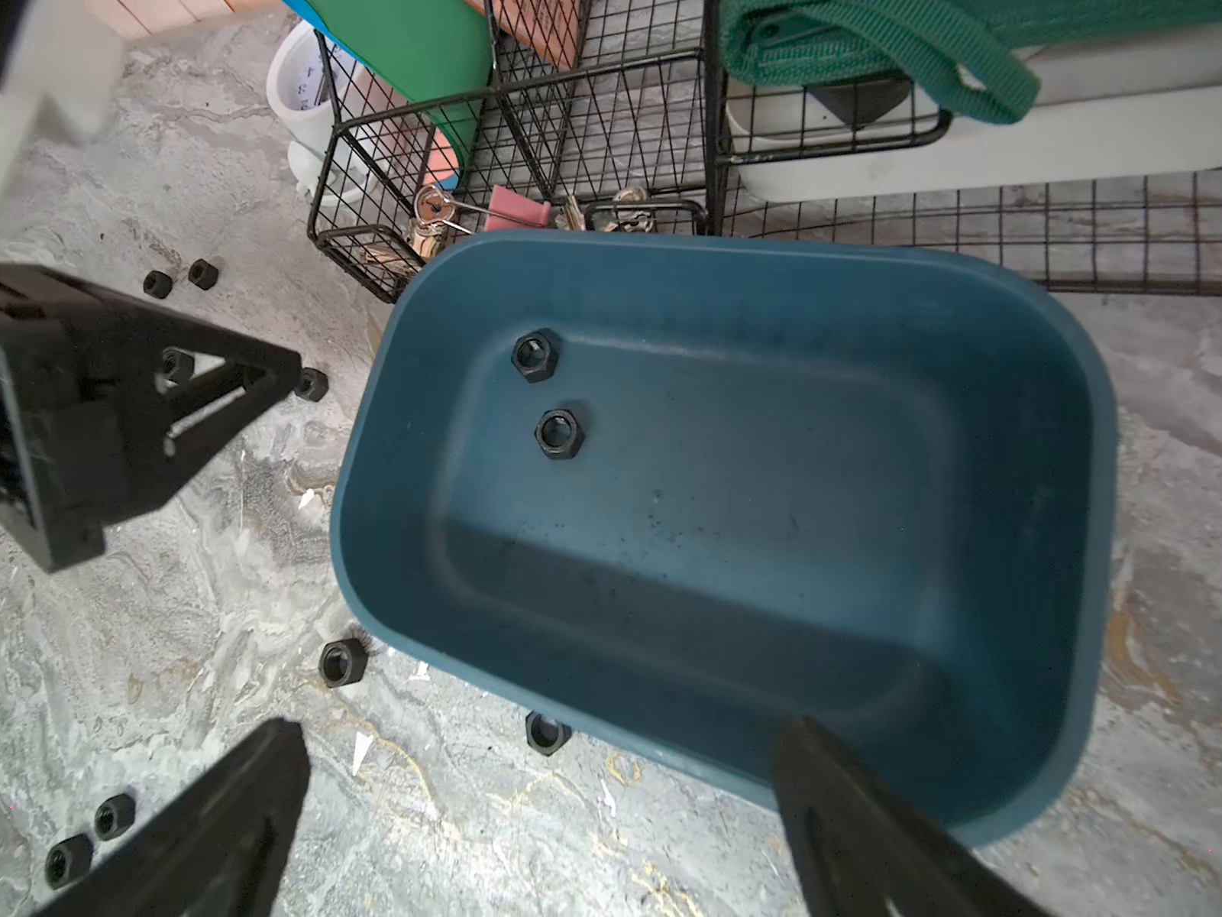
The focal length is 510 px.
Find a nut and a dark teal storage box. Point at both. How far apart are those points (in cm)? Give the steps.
Nut: at (534, 354), depth ≈ 27.1 cm
Dark teal storage box: at (819, 533), depth ≈ 21.4 cm
Difference in the image plane ≈ 14.4 cm
Depth difference = 27.1 − 21.4 = 5.7 cm
Total distance = √(difference in the image plane² + depth difference²) = √(14.4² + 5.7²) = 15.5 cm
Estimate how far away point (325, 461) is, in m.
0.31
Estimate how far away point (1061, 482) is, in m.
0.15
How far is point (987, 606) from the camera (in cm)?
17.6
